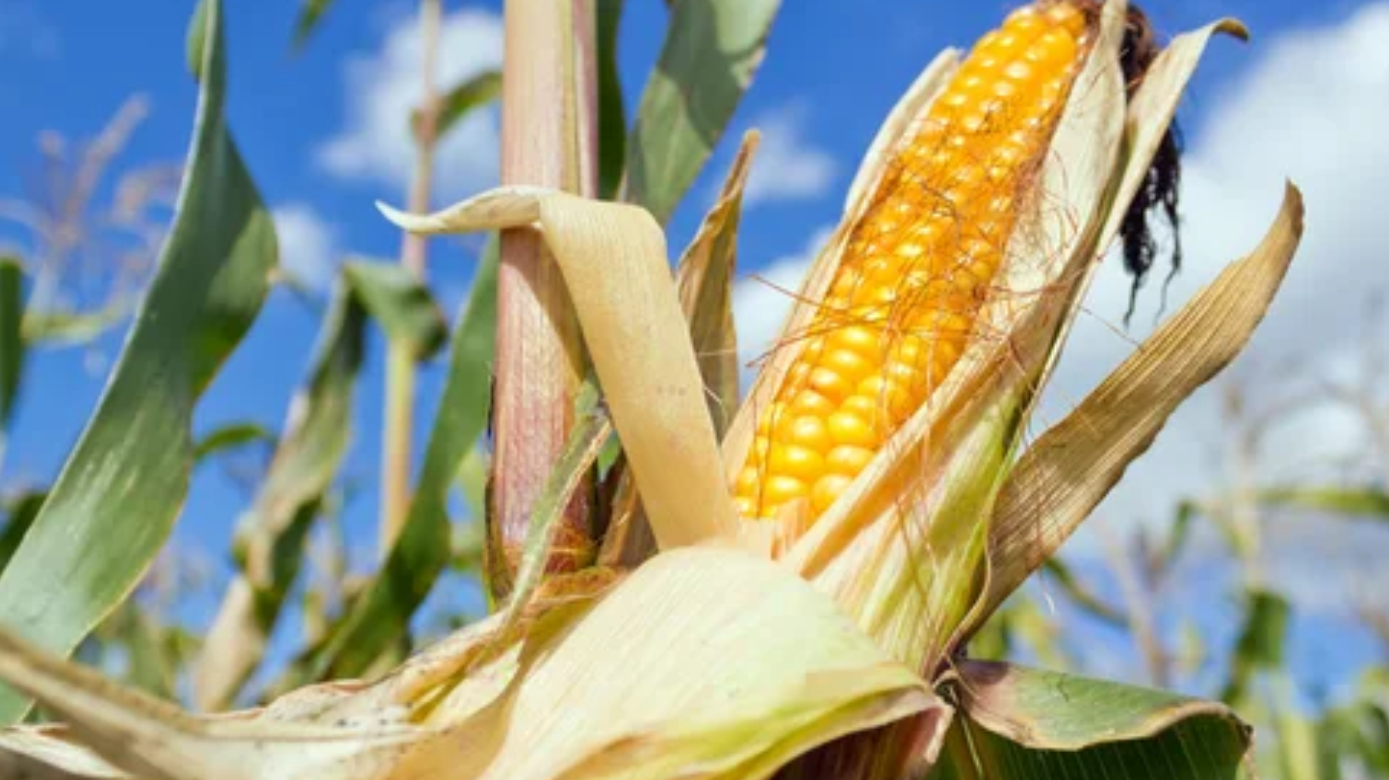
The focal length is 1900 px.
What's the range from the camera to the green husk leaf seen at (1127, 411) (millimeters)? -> 448 mm
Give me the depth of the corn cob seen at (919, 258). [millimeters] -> 476 mm
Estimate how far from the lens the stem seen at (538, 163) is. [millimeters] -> 467 mm
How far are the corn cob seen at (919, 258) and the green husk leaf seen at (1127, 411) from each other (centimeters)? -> 6.5 cm
